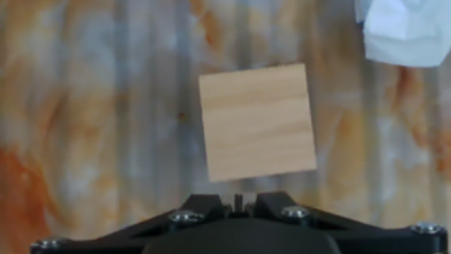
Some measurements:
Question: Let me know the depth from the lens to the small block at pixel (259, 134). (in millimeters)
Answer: 359

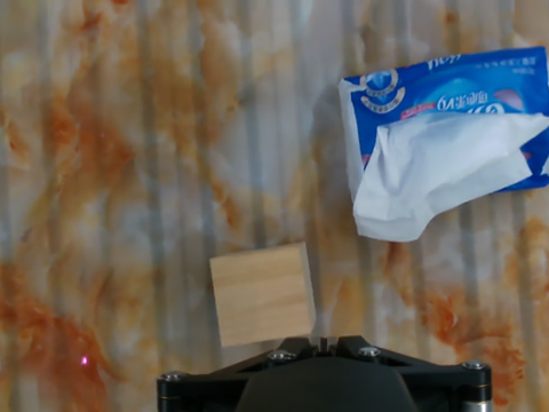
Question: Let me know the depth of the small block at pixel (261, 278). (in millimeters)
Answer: 344

